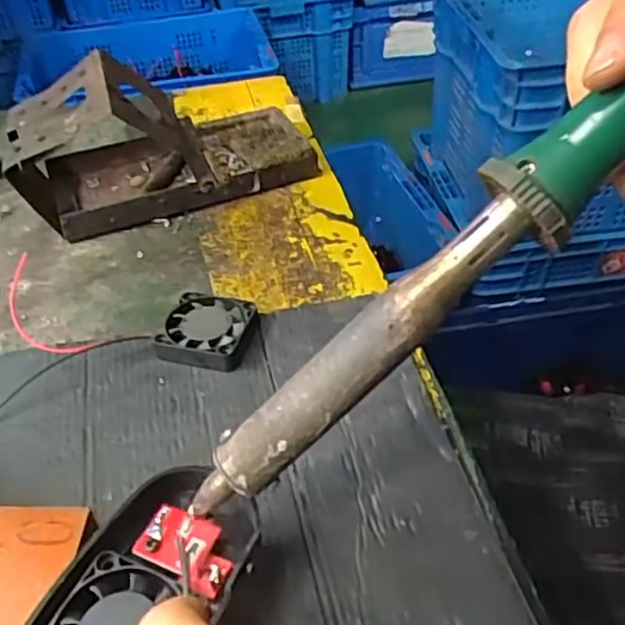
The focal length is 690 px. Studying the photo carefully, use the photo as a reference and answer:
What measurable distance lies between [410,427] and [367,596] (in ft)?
0.245

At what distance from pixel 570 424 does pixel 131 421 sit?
296mm

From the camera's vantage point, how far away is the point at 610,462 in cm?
42.2

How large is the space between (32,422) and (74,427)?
0.061 feet

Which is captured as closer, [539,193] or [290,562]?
[539,193]

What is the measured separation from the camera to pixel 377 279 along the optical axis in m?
0.364

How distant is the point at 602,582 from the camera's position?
397 millimetres

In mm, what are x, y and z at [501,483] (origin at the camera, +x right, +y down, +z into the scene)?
(121, 110, 441)

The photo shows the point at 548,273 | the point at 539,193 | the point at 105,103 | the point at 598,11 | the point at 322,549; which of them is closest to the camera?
the point at 539,193

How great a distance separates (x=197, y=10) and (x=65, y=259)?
5.220 feet

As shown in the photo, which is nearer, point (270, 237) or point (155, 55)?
point (270, 237)

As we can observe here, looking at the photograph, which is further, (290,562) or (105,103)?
(105,103)

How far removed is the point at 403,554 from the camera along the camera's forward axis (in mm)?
249

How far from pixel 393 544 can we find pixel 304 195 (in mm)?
238

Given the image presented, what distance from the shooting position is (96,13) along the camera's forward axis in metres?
1.736

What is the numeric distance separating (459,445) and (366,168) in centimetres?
106.3

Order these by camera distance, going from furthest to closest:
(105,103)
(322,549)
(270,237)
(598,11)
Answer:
(270,237) > (105,103) > (322,549) > (598,11)

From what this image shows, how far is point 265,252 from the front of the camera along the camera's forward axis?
38.9 centimetres

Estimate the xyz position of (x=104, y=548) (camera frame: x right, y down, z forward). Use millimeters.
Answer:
(-66, 75, 218)

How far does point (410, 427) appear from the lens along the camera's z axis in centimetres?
28.9

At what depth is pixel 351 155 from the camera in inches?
50.42

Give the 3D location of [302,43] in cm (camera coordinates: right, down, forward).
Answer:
(-2.8, -74.6, 190.5)

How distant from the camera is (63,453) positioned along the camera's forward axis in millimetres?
286
